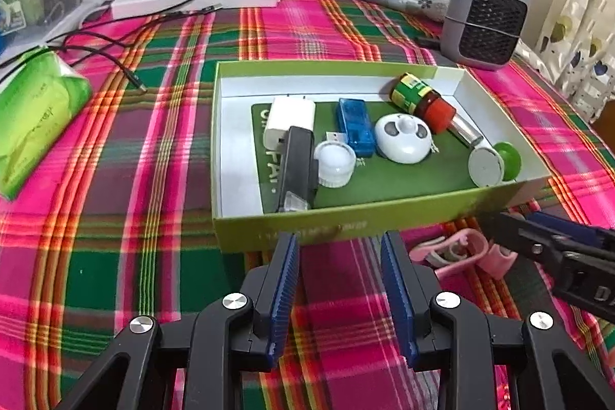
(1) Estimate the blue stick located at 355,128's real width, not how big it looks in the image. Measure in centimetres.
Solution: Approximately 2.5 cm.
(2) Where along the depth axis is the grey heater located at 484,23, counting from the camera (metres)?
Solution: It's 0.343 m away.
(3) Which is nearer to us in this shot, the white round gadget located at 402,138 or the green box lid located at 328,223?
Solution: The closer one is the green box lid.
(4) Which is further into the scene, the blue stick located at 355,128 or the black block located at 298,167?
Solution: The blue stick is farther.
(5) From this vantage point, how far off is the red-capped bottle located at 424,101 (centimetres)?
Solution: It's 25.4 cm away.
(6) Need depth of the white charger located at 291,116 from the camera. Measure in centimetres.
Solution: It's roughly 21.8 cm from the lens.
